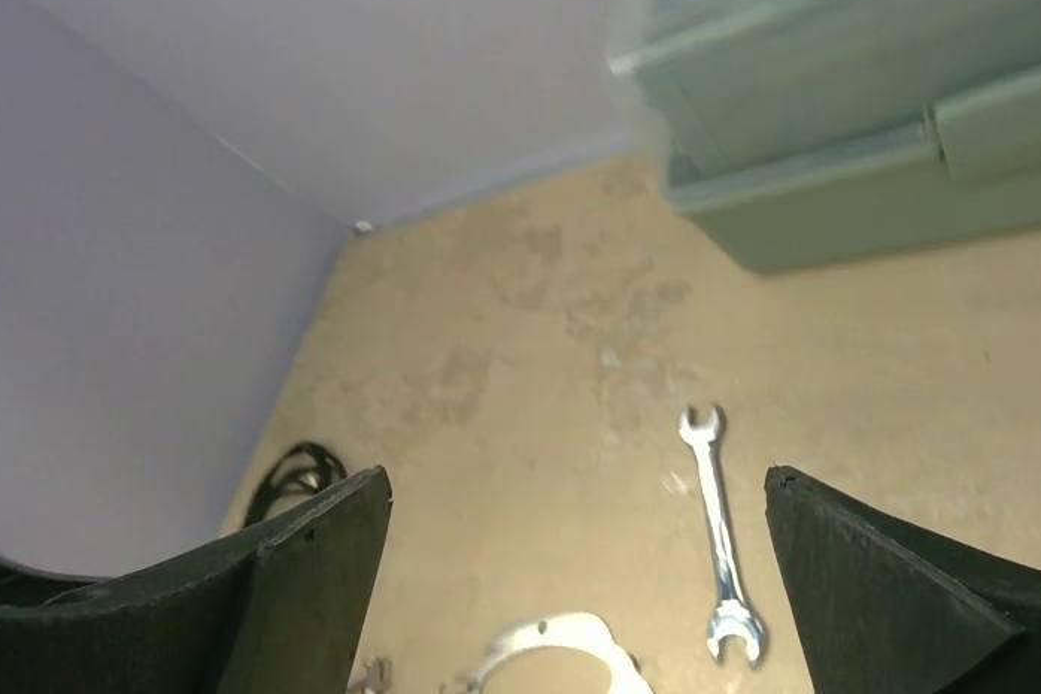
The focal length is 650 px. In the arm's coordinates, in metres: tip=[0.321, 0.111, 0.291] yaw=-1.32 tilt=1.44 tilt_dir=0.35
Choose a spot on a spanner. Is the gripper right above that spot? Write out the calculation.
Spanner: at (734, 623)
Where the gripper would land: (885, 638)
Offset right in the image ≈ -0.082 m
Offset up in the image ≈ 0.017 m
Image right, in the arm's axes = (cos(yaw), sin(yaw)) = (cos(-1.32), sin(-1.32)) = (0.248, -0.969)
Image up, in the arm's axes = (-sin(yaw), cos(yaw)) = (0.969, 0.248)
Move = offset right * image right + offset up * image up = -0.082 * (0.248, -0.969) + 0.017 * (0.969, 0.248) = (-0.004, 0.084) m
Goal = tip + move = (0.321, 0.111) + (-0.004, 0.084) = (0.317, 0.195) m
Distance to move = sqrt((-0.004)^2 + 0.084^2) = 0.084 m
Lined up (within 0.02 m)? 0.084 >= 0.02, so no
